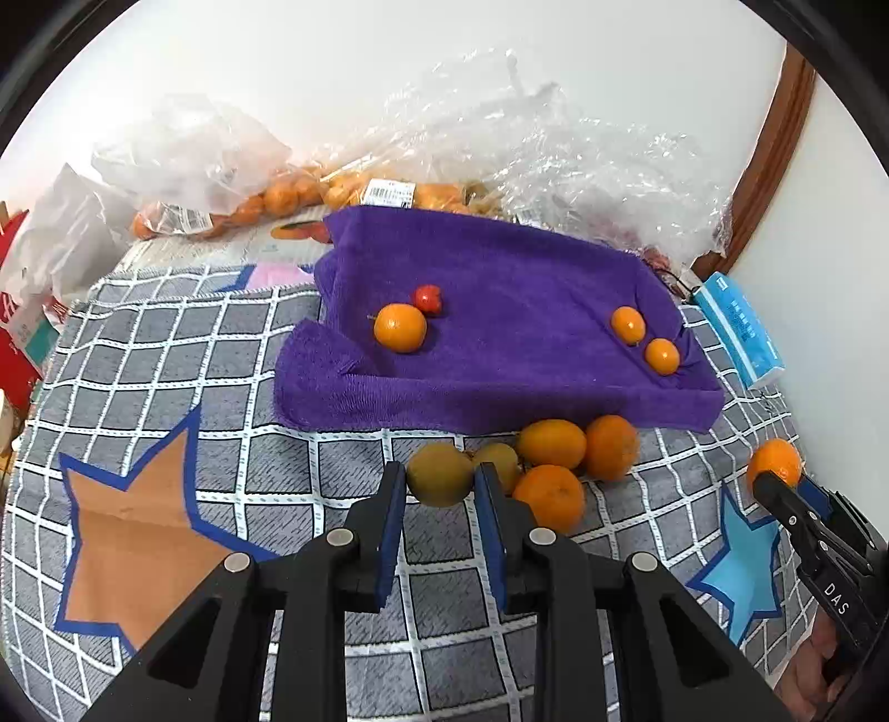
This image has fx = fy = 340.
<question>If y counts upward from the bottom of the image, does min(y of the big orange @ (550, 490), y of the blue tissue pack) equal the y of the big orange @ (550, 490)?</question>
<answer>yes</answer>
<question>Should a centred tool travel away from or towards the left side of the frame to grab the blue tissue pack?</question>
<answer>away from</answer>
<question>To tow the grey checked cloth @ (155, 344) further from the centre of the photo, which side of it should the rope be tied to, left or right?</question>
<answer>left</answer>
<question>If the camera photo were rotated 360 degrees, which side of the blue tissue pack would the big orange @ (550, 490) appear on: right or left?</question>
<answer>left</answer>
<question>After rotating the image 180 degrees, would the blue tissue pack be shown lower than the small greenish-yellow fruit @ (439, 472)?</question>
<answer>yes</answer>
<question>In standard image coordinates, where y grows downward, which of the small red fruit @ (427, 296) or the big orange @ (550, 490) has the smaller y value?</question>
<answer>the small red fruit</answer>
